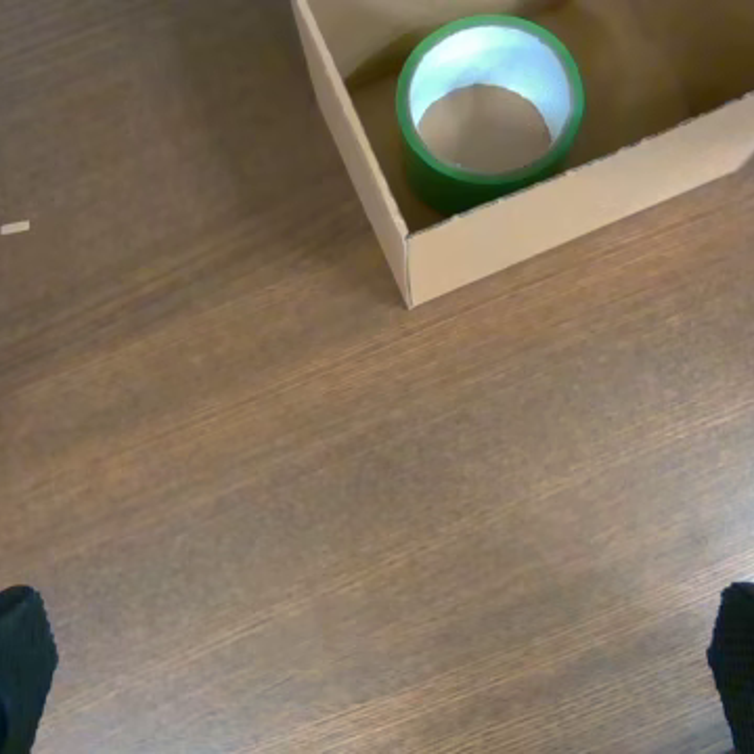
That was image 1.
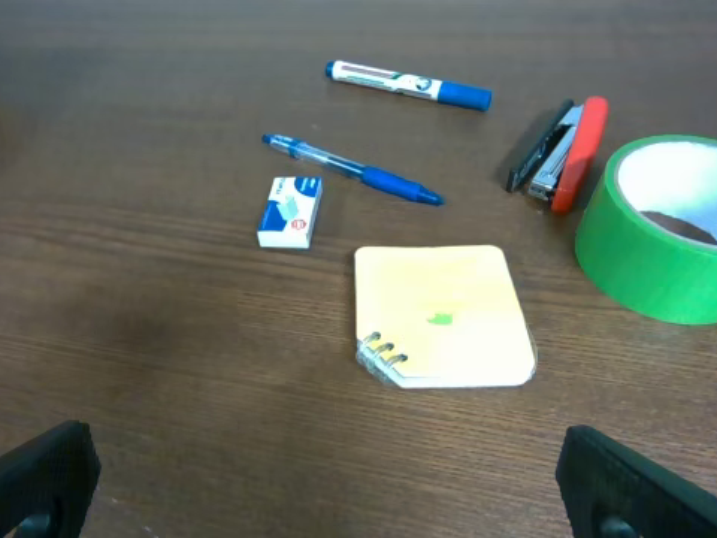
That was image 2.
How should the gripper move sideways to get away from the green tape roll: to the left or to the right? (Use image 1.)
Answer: left
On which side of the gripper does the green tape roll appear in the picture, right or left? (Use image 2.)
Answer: right
